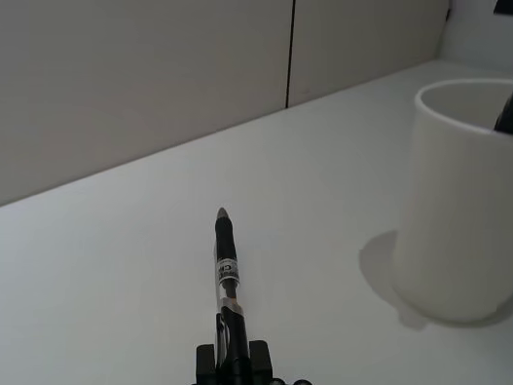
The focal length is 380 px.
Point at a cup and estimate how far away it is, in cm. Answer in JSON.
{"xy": [464, 206], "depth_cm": 17.4}
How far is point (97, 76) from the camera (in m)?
0.340
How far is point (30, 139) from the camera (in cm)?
32.8
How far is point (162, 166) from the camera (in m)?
0.392
